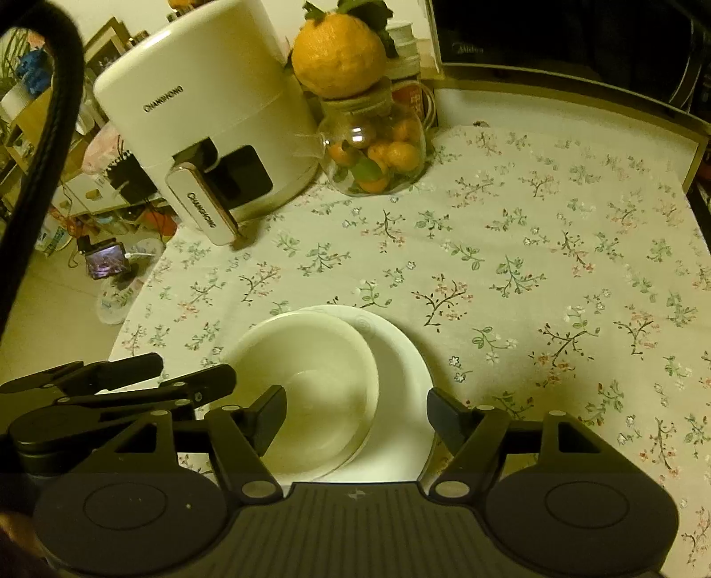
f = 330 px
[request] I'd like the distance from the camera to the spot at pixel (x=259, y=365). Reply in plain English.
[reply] 20.9 cm, roughly.
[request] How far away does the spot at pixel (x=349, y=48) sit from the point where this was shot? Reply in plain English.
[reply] 23.9 cm, roughly.
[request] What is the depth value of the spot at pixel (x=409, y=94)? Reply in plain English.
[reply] 37.7 cm from the camera.
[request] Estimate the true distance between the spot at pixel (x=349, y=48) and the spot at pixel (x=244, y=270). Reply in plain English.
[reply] Around 27.8 cm, point to point.
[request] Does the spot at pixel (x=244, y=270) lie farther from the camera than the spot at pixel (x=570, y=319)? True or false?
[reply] true
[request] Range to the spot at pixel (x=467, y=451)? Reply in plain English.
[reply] Roughly 6.9 cm.
